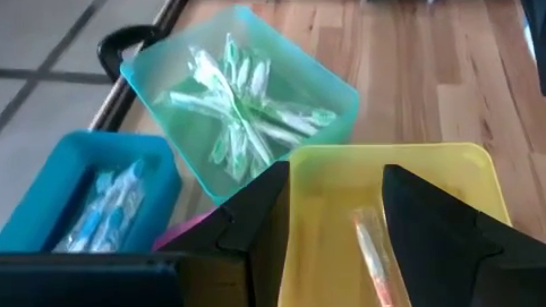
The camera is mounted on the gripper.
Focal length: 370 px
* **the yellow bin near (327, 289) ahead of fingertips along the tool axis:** 168mm
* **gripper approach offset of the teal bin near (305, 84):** 363mm
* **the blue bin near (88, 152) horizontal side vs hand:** left
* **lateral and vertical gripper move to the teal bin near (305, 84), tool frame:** left 9mm; down 60mm
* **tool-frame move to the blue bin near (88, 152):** left 254mm; down 117mm; forward 278mm
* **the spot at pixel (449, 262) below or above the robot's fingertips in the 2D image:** below
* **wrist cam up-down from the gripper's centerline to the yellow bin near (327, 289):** down 205mm
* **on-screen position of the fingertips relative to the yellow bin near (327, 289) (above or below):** above
